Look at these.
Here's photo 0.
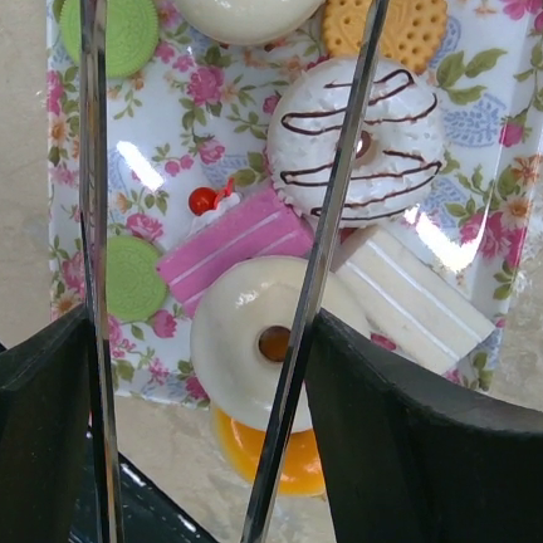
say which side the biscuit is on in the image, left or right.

Right.

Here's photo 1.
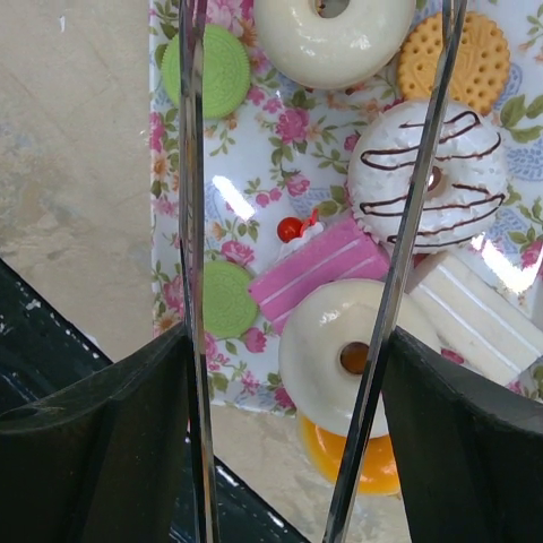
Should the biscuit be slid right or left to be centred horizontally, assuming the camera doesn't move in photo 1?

Left.

